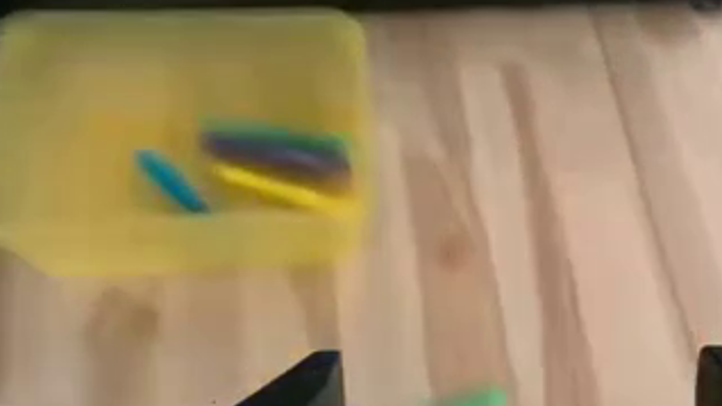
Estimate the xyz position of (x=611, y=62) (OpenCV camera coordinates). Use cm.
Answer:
(16.6, -9.3, 48.0)

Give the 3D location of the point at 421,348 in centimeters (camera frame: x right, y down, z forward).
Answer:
(3.2, 7.6, 38.1)

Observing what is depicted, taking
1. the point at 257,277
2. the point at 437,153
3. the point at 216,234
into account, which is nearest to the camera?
the point at 216,234

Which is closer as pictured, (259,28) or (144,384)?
(144,384)

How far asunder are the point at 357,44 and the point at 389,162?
7.4 centimetres

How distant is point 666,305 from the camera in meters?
0.388

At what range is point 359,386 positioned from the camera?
1.218 ft

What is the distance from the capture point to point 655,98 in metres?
0.464

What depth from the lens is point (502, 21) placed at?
50.1cm

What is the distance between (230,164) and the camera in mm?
439

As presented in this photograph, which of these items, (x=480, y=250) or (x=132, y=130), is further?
(x=132, y=130)

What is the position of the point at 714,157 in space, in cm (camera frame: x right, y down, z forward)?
(22.0, -2.9, 43.9)

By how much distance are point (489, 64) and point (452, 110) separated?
0.148ft

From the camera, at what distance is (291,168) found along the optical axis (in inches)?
17.17

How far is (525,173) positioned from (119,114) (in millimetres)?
239

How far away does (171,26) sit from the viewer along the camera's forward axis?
42.1 cm

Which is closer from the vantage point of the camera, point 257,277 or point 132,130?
point 257,277

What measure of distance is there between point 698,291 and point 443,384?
155 millimetres

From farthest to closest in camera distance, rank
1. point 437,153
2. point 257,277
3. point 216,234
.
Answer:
point 437,153
point 257,277
point 216,234

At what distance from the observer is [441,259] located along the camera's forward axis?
40.7 cm

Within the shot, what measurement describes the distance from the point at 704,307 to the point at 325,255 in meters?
0.211

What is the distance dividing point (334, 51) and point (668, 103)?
21.6 cm

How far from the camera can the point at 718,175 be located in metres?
0.432
